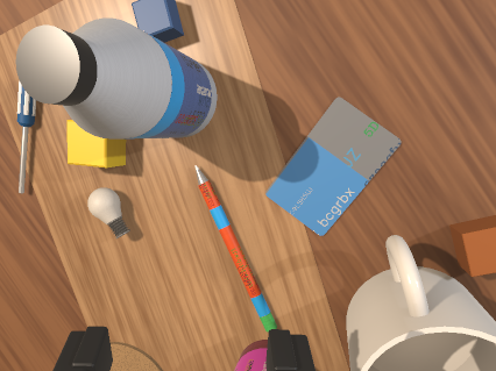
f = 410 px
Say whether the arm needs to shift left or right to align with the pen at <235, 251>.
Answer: Right
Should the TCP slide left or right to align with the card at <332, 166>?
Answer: Right
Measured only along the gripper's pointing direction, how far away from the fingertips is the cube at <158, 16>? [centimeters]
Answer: 21.0 centimeters
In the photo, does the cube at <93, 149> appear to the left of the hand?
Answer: Yes
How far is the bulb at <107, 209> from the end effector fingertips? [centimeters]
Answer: 20.6 centimeters
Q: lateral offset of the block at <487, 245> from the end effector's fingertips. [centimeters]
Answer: 17.5 centimeters right
